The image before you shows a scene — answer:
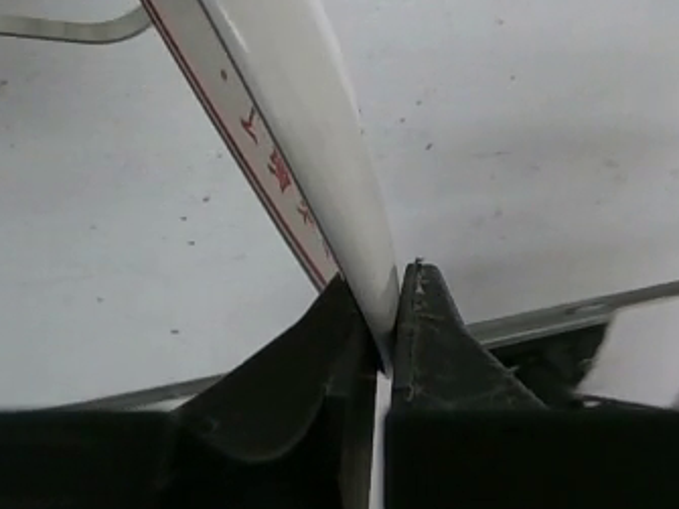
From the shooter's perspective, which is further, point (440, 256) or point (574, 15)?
point (440, 256)

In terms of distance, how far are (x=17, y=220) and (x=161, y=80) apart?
96 millimetres

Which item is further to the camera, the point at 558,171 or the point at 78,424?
the point at 558,171

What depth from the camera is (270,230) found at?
18.39 inches

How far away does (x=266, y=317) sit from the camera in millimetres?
513

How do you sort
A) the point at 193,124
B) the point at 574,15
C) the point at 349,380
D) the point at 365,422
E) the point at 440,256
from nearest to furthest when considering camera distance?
the point at 349,380 < the point at 365,422 < the point at 193,124 < the point at 574,15 < the point at 440,256

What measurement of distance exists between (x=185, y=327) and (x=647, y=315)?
466mm

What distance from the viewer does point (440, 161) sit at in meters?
0.50

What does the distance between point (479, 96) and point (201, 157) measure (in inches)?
6.83

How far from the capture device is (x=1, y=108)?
0.36 m

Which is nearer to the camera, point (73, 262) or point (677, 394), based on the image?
point (73, 262)

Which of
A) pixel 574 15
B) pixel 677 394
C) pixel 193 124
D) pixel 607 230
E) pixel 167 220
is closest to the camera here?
pixel 193 124

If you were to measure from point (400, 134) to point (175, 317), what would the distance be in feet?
0.55

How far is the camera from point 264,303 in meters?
0.50

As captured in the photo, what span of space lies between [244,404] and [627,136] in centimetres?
54.3

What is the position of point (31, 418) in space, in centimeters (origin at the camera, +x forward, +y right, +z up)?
(3.7, -1.3, -0.7)

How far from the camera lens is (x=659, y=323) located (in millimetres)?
768

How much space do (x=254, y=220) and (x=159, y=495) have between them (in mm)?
420

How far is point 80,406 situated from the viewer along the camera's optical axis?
48.7 cm

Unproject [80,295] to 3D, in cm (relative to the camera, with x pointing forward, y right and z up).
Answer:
(43.7, -13.5, -2.0)

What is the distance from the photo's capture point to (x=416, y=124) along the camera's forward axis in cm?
46.9

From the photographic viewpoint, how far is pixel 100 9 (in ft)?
1.15

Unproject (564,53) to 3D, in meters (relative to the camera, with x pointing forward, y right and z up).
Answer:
(0.489, 0.144, 0.128)
